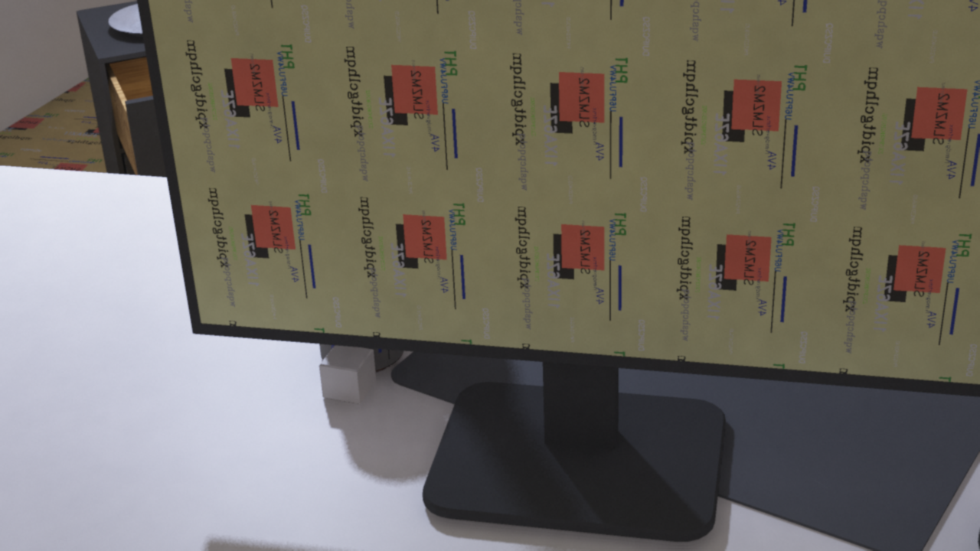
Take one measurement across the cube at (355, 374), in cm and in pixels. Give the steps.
Actual size ≈ 4.7 cm
Opposite edges: (320, 372), (375, 376)
Size in the image = sqrt((375 - 320)^2 + (376 - 372)^2) = 55 px
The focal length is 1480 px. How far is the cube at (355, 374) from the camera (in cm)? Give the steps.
Depth = focal length * actual size / size in the image = 1480 * 4.7 / 55 = 126.5 cm
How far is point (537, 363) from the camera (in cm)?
127.5
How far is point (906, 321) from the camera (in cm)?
103.1
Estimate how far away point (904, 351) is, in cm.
104.3
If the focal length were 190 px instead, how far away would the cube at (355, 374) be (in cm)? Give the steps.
Depth = focal length * actual size / size in the image = 190 * 4.7 / 55 = 16.2 cm
